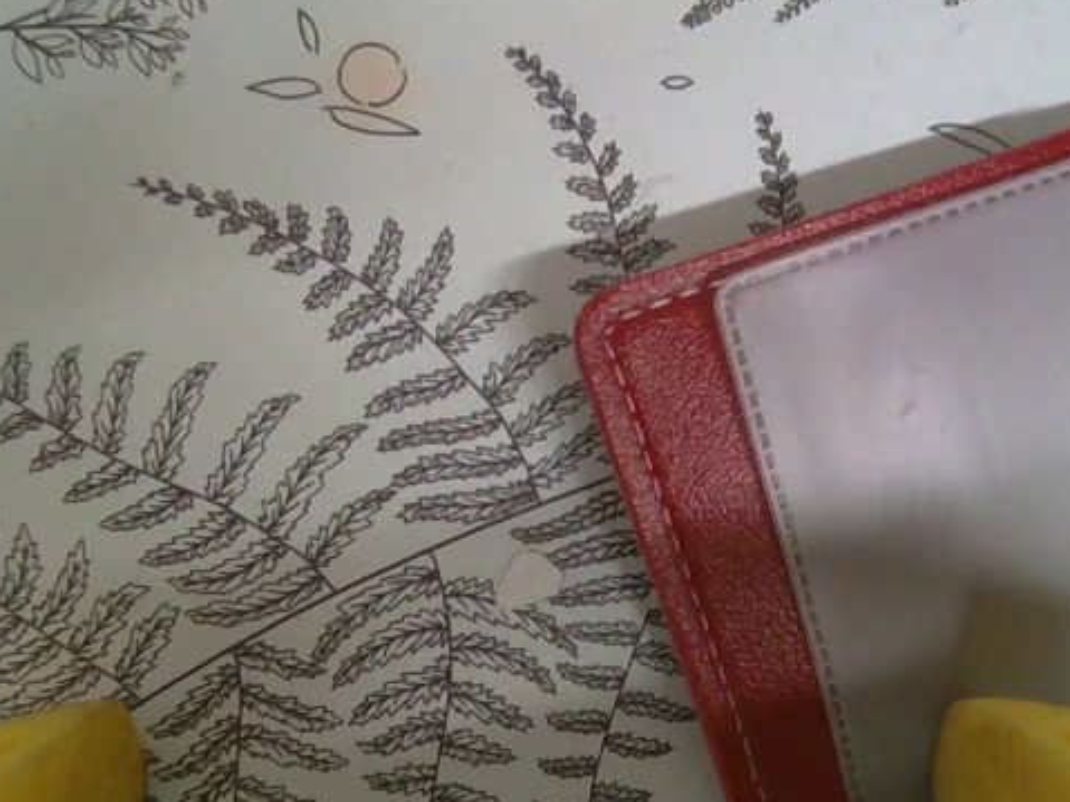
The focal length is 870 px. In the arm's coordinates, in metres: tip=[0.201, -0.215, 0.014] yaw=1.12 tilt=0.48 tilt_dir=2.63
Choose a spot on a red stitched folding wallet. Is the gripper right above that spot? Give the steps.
Red stitched folding wallet: at (892, 414)
Going straight down, the gripper lands at: (570, 727)
Offset right in the picture ~ 0.034 m
Offset up in the picture ~ 0.034 m
Picture right, in the arm's axes = (cos(yaw), sin(yaw)) = (cos(1.12), sin(1.12)) = (0.436, 0.900)
Picture up, in the arm's axes = (-sin(yaw), cos(yaw)) = (-0.900, 0.436)
Move = offset right * picture right + offset up * picture up = 0.034 * (0.436, 0.900) + 0.034 * (-0.900, 0.436) = (-0.016, 0.045) m
Target = tip + move = (0.201, -0.215) + (-0.016, 0.045) = (0.185, -0.170) m
Length of the move = sqrt((-0.016)**2 + 0.045**2) = 0.048 m
Lined up (within 0.02 m)? 0.048 >= 0.02, so no
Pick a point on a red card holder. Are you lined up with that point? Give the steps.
Red card holder: at (648, 336)
Going straight down, the gripper lands at: (570, 727)
Offset right in the picture ~ 0.009 m
Offset up in the picture ~ 0.043 m
Picture right, in the arm's axes = (cos(yaw), sin(yaw)) = (cos(1.12), sin(1.12)) = (0.436, 0.900)
Picture up, in the arm's axes = (-sin(yaw), cos(yaw)) = (-0.900, 0.436)
Move = offset right * picture right + offset up * picture up = 0.009 * (0.436, 0.900) + 0.043 * (-0.900, 0.436) = (-0.035, 0.027) m
Target = tip + move = (0.201, -0.215) + (-0.035, 0.027) = (0.166, -0.188) m
Length of the move = sqrt((-0.035)**2 + 0.027**2) = 0.044 m
Lined up (within 0.02 m)? 0.044 >= 0.02, so no
